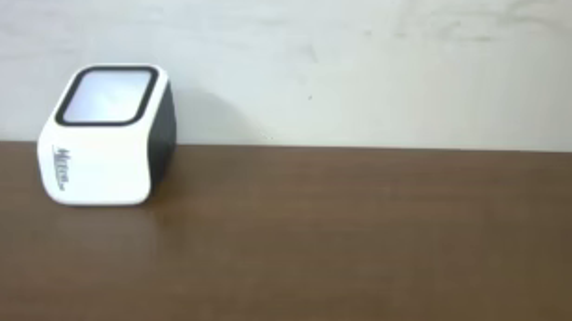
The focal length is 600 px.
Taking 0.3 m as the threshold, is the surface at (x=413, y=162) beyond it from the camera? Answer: yes
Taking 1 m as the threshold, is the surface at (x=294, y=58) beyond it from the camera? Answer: no
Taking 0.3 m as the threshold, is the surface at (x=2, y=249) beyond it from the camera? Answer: yes
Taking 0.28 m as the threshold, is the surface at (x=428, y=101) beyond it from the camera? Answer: yes
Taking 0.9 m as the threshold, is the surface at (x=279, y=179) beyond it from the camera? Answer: no
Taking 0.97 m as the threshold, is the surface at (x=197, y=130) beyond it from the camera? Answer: no
